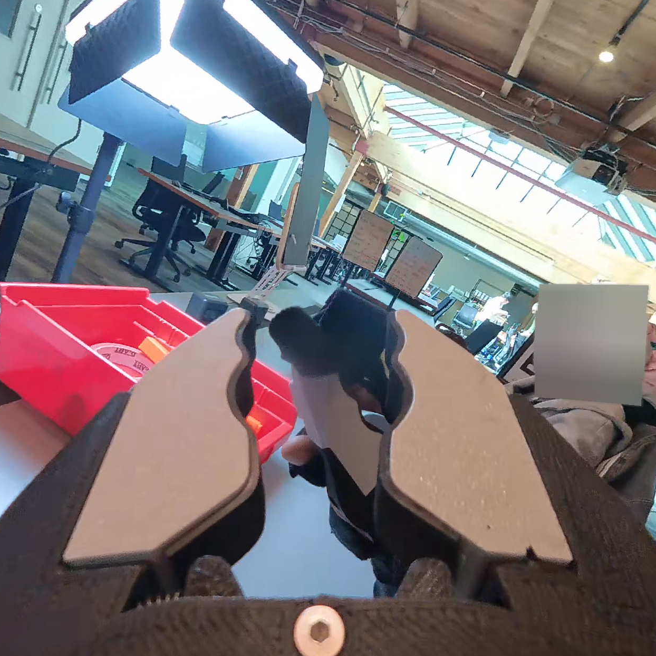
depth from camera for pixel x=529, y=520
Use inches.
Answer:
2.6 inches
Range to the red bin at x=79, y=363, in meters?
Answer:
0.395 meters
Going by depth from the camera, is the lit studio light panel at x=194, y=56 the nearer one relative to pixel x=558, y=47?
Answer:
yep
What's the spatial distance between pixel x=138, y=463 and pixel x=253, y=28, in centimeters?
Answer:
50.3 centimeters
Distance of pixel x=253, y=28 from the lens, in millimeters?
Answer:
449 millimeters
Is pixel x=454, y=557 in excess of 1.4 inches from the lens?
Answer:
yep
